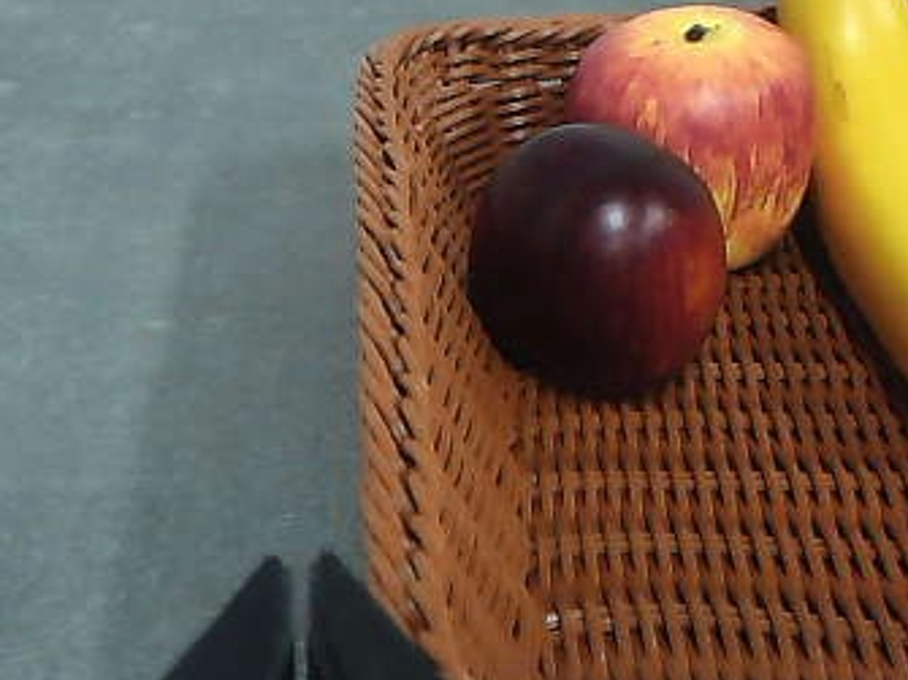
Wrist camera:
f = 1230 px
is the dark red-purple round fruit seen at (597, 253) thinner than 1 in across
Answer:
nope
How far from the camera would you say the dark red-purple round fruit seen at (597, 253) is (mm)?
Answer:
Roughly 289 mm.
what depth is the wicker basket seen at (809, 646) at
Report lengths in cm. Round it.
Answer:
Looks like 25 cm.
